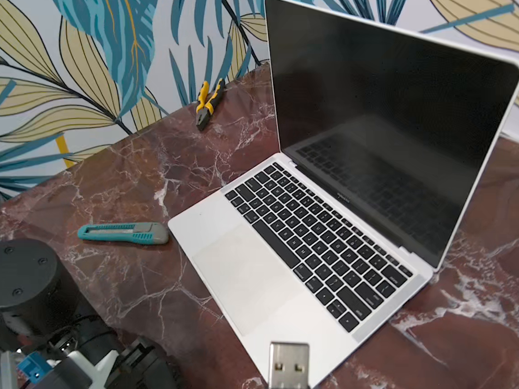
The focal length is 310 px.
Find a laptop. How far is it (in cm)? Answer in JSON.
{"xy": [315, 244], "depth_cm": 39.5}
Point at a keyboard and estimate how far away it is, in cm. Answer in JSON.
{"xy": [351, 274], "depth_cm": 35.9}
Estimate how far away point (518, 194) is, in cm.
40.3
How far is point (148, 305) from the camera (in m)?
0.390
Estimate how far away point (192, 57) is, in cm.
70.9
